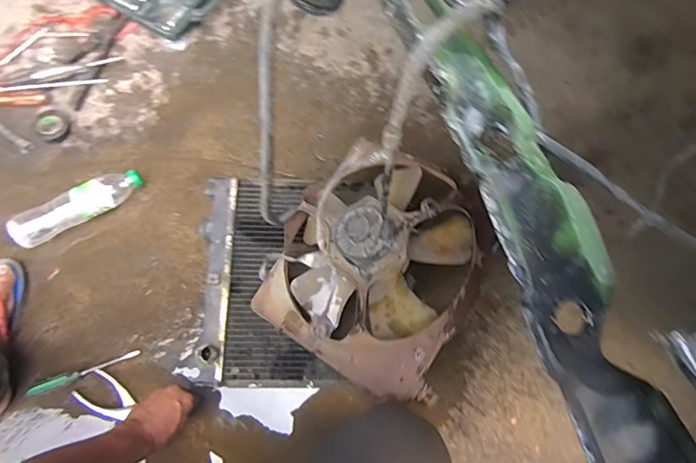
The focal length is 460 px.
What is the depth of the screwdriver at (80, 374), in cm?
75.6
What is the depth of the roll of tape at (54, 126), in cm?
88.2
